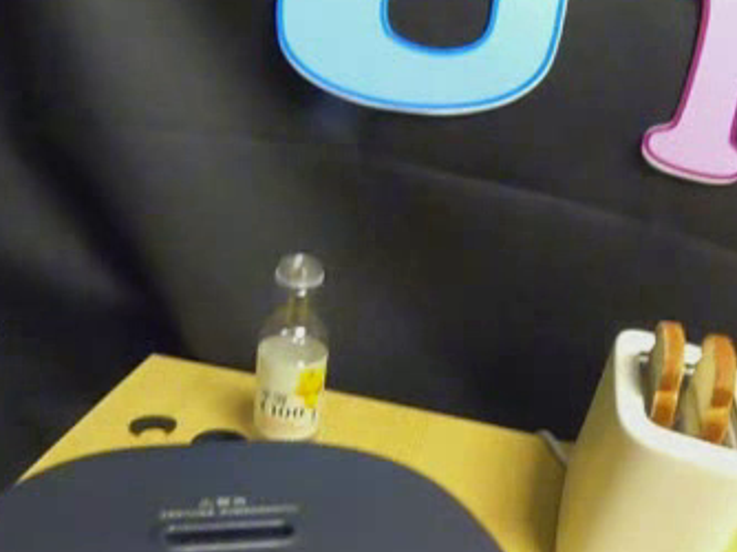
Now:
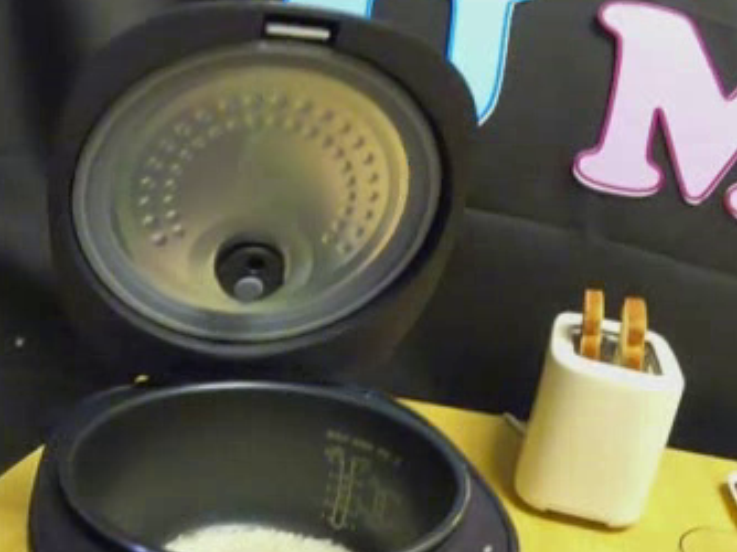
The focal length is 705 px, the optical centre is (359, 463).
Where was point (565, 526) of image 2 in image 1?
out of view
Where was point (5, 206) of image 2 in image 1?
out of view
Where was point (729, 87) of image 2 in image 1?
out of view
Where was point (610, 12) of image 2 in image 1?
out of view
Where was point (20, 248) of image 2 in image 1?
out of view
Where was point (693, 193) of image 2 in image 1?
out of view
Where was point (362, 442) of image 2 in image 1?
out of view
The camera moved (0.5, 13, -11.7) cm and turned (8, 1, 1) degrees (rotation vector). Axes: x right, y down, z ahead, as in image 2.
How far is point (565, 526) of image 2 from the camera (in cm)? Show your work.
In image 1: out of view, so can't triangulate
Depth by eye ≈ 62.9 cm
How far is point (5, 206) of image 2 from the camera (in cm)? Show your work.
In image 1: out of view, so can't triangulate
Depth by eye ≈ 80.2 cm
